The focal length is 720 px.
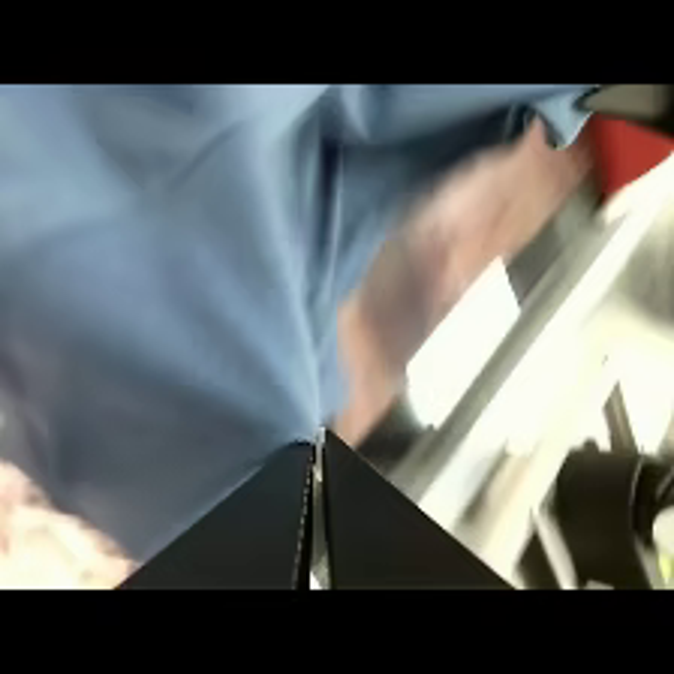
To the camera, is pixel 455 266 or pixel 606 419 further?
pixel 606 419

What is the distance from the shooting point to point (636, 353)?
82.1cm

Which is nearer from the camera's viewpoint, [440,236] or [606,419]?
[440,236]

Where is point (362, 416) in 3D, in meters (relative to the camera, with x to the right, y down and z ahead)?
(0.033, 0.047, 0.503)

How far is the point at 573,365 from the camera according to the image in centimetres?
71.5

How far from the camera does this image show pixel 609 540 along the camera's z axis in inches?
25.60

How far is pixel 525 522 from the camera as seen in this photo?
0.649 m

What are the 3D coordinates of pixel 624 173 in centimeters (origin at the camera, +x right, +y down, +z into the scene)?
(29.3, -16.7, 68.4)

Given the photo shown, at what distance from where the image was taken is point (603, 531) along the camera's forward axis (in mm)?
652

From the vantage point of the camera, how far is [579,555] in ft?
2.240

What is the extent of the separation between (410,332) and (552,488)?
258 millimetres

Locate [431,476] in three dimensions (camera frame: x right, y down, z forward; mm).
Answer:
(91, 100, 566)

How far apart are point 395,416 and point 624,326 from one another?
392 mm

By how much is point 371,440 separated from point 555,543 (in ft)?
0.897

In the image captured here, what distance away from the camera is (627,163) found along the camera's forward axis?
0.677 m

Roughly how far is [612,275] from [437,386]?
0.310 m

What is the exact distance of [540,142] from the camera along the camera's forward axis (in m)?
0.641

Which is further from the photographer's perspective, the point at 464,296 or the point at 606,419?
the point at 606,419

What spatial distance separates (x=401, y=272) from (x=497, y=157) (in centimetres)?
15.7

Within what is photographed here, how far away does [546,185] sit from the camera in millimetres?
642

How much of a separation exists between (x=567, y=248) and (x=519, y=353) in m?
0.119
